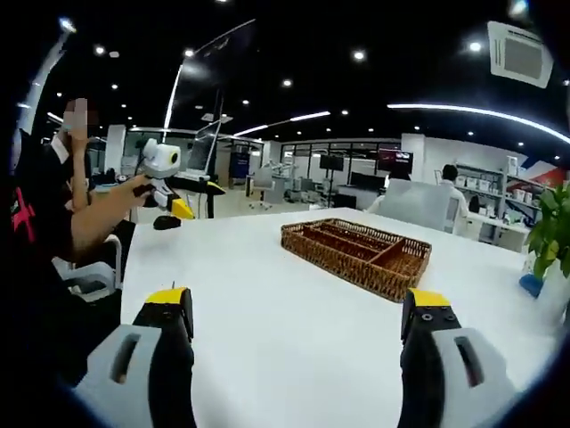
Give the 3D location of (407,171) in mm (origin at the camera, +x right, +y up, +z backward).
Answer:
(1759, 563, -2551)

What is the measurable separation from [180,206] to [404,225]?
97.7 centimetres

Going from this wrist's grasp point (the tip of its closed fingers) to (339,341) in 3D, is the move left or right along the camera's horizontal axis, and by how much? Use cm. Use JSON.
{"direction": "right", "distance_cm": 4.4}

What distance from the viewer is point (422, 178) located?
428.9 cm

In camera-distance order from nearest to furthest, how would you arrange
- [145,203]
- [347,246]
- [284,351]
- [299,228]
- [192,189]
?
[284,351] → [145,203] → [192,189] → [347,246] → [299,228]

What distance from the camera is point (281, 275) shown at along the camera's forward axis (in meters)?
0.348

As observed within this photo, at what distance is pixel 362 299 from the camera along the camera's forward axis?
11.03 inches

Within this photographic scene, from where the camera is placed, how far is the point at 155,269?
0.274 meters

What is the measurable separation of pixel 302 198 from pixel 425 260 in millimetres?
5019

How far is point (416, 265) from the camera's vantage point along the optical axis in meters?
0.388

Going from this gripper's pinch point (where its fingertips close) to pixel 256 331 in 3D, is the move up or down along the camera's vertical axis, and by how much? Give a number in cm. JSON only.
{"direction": "down", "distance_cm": 10.0}

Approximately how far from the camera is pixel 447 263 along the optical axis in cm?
40.4

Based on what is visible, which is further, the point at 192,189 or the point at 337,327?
the point at 192,189

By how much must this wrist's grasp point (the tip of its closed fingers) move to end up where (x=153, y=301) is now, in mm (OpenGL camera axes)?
(-89, 3, 55)

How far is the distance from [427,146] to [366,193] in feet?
7.976

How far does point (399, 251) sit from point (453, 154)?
5250mm

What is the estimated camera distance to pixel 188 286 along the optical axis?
0.258 meters

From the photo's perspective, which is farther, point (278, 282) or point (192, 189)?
point (192, 189)

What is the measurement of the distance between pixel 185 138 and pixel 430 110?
22.431ft

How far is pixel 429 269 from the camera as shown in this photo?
0.377 meters

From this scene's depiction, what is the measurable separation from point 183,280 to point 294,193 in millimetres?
5066

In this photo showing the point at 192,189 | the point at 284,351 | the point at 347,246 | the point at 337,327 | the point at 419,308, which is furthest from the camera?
the point at 347,246

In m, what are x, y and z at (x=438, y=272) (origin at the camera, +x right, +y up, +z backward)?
(0.365, -0.165, -0.357)

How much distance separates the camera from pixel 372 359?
15.2 cm

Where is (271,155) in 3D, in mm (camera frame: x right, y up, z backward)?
(-711, 1544, -5439)

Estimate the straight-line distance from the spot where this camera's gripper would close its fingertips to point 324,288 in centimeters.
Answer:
20.8
